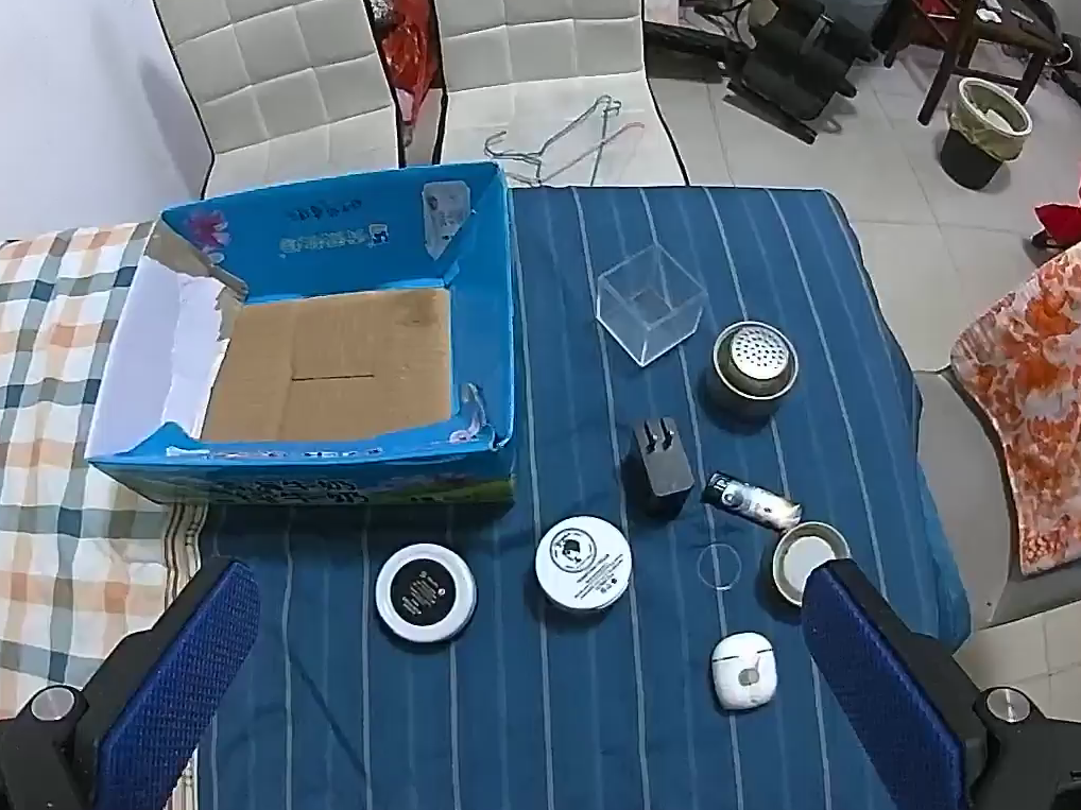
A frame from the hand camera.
Operator: Which side of the image would the black-and-white round disc near (425,593) move toward on its way to the small battery-like tube near (751,500), the left or the right?
[a] right
[b] left
Robot: a
Operator: The black-and-white round disc near (425,593) is the target. Which way does the white earbud case near (745,672) have to move in the image to reach it, right or left?
[a] left
[b] right
Robot: a
Operator: So if the tape roll near (800,554) were to go to where the white earbud case near (745,672) is, what's that move in the camera's left/right, up/down and forward/back?
[a] left: 2 in / up: 3 in / back: 1 in
[b] left: 2 in / down: 3 in / back: 1 in
[c] right: 2 in / up: 3 in / back: 1 in
[d] right: 2 in / down: 3 in / back: 1 in
Robot: b
Operator: Is the blue striped cloth near (534,771) located up or down from the white round tin near (583,564), as seen in the picture?
[a] down
[b] up
Robot: a
Operator: With the empty blue cardboard box near (490,313) as the fixed target, is the white earbud case near (745,672) moved down or up in the image?
[a] up
[b] down
Robot: a
Operator: Which way in the image, up or down, should the robot move the small battery-like tube near (751,500) to put it at the blue striped cloth near (534,771)?
[a] up
[b] down
Robot: b
Operator: For the blue striped cloth near (534,771), the stationary target, which direction must the metal strainer cup near (755,362) be moved horizontally in the image?
[a] right
[b] left
Robot: b
Operator: Up or down in the image: which way must the empty blue cardboard box near (490,313) move to reach the black charger near (662,465)?
[a] down
[b] up
Robot: a
